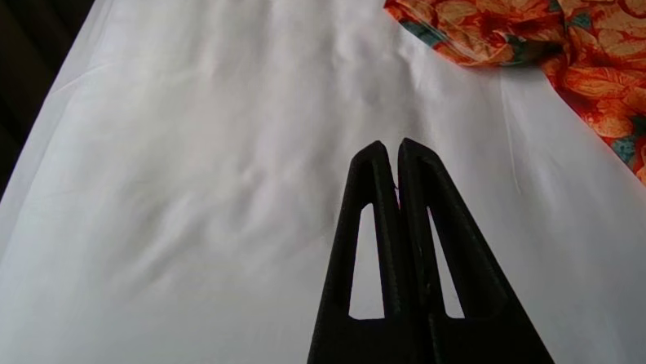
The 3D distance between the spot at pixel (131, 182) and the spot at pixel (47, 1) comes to 51.9 in.
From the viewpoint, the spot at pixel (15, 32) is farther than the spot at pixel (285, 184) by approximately 33.6 in.
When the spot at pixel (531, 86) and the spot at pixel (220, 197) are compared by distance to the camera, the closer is the spot at pixel (220, 197).
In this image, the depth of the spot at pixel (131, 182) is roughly 14.5 in.
